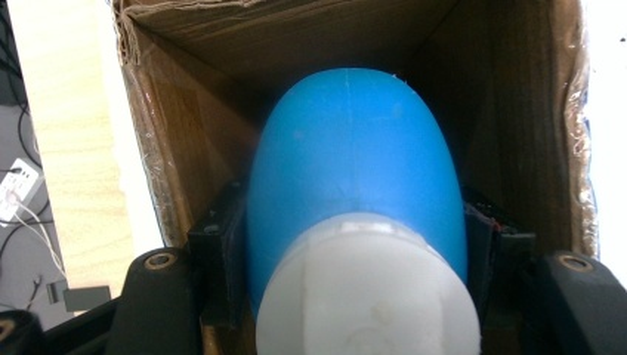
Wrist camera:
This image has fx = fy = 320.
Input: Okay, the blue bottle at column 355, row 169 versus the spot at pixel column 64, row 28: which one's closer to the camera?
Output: the blue bottle at column 355, row 169
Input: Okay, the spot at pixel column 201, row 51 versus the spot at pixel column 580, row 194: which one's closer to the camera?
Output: the spot at pixel column 580, row 194
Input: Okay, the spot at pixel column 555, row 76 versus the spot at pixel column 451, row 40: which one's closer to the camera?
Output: the spot at pixel column 555, row 76
